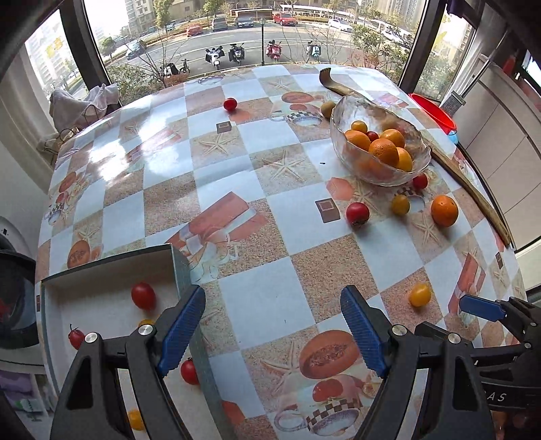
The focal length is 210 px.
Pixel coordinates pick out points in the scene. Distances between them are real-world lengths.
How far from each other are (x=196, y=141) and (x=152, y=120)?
122 mm

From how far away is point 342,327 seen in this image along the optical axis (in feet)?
0.516

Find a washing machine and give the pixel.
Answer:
[17, 301]

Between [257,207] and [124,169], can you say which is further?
[124,169]

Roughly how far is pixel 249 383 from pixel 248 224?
0.470 ft

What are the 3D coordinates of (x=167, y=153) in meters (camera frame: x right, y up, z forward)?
(-0.137, 0.101, 0.234)

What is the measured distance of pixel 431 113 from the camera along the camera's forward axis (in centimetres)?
85.0

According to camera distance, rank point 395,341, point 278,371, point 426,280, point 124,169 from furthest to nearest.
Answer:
point 124,169, point 426,280, point 278,371, point 395,341

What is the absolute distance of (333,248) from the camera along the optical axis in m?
0.187

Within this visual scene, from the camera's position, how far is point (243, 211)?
0.201 m

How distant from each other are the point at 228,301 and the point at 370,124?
0.281m

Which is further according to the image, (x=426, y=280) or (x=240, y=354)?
(x=426, y=280)

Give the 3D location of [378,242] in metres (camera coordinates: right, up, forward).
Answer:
(0.106, -0.011, 0.189)

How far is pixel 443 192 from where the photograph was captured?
0.721 ft

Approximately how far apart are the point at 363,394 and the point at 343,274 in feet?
0.384

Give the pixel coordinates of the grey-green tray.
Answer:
(179, 267)

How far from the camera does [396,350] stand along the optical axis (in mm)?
61

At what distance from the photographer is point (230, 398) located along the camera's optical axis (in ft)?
0.430

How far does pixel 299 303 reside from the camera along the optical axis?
0.166m

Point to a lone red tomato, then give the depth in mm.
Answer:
(230, 104), 260 mm
